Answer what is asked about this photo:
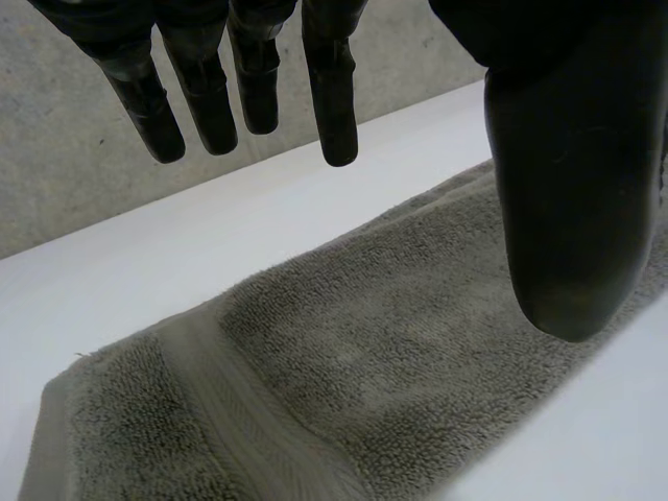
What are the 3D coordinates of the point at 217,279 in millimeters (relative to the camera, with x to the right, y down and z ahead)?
(-109, 23, 381)

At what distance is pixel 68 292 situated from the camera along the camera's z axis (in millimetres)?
414

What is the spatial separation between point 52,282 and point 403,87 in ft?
2.227

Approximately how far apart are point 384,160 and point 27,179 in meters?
0.465

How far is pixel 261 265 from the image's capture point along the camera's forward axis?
38.6cm

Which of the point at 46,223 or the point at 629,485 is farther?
the point at 46,223

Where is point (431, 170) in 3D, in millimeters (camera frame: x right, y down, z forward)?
(120, -103, 507)

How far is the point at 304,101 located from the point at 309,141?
0.067 metres

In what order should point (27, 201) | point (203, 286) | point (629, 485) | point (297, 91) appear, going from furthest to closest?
point (297, 91) > point (27, 201) > point (203, 286) > point (629, 485)

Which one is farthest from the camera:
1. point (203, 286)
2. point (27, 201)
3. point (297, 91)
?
point (297, 91)

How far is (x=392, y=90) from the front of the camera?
79.8 cm

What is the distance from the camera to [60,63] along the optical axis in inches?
19.74

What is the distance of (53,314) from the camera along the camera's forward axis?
383 millimetres

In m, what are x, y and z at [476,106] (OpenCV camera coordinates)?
(0.255, -0.266, 0.736)

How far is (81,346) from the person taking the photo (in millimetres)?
330

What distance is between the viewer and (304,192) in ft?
1.712

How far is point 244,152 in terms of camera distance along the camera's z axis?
66.8 cm

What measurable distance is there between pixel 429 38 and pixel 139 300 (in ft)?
2.425

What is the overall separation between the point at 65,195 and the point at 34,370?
0.314 metres

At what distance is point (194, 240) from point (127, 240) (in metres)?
0.103

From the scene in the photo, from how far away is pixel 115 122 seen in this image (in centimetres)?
55.3

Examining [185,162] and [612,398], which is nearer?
[612,398]

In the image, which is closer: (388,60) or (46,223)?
(46,223)
